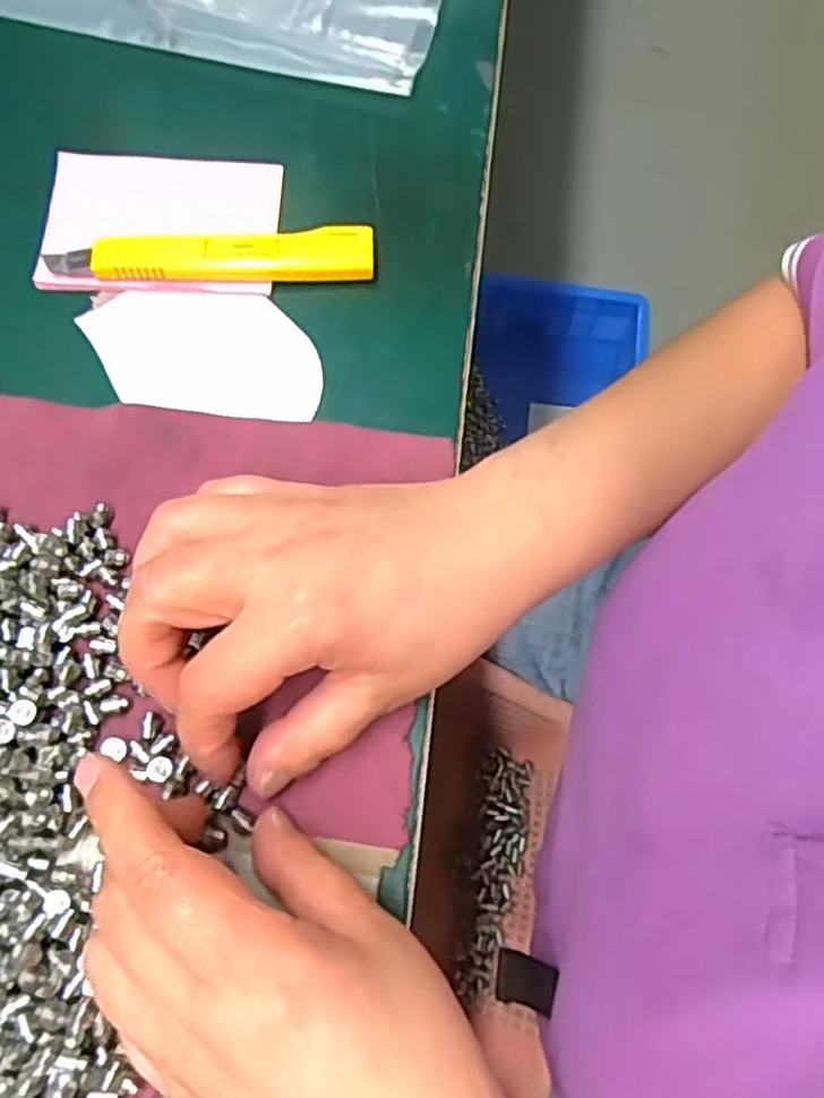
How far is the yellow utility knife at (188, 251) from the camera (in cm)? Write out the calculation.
Opposite edges: (44, 261), (374, 253)
Physical size across the view ≈ 13.7 cm
Apparent size = √((374 - 44)² + (261 - 253)²) = 330 px
Focal length ≈ 800 px
Depth = focal length × physical size / apparent size = 800 × 13.7 / 330 = 33.2 cm
